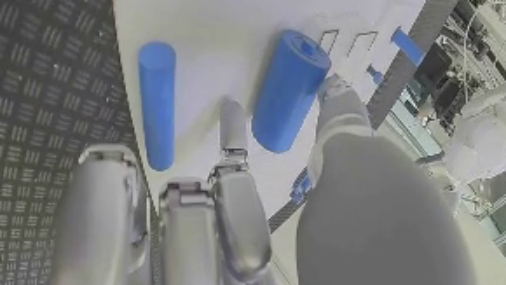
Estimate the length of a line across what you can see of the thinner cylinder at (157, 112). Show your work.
Actual size ≈ 5.1 cm
Edge pixels: (157, 42), (157, 170)
Size in the image = 170 − 42 = 128 px
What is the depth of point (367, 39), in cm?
17.7
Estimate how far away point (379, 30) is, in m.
0.227
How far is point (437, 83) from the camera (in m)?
1.514
